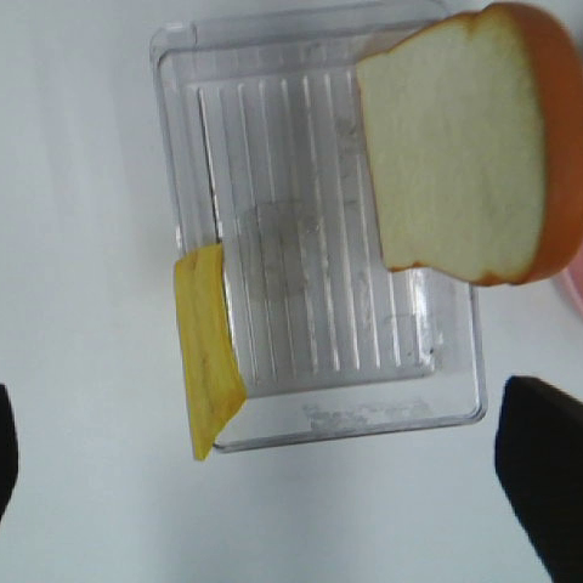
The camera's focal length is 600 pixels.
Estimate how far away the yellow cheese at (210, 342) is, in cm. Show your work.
Physical size: about 8.6 cm
Edge pixels: (200, 248), (220, 431)
Size in pixels = sqrt((220 - 200)^2 + (431 - 248)^2) = 184 px
Distance = focal length * physical size / size in pixels = 600 * 8.6 / 184 = 28.0 cm
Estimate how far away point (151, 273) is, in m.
0.315
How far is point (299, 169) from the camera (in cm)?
31.3
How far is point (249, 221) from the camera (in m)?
0.315
